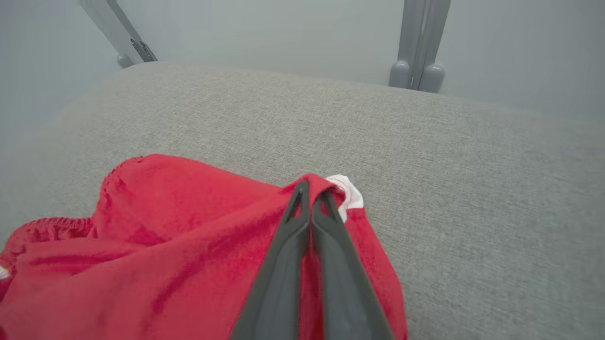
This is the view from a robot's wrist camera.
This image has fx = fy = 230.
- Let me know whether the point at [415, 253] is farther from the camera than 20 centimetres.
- no
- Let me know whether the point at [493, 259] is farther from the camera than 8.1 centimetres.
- yes
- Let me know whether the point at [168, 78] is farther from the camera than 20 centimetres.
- yes
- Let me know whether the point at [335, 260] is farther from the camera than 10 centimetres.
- no
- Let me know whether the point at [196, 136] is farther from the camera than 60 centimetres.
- no
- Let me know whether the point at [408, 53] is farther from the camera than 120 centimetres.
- no
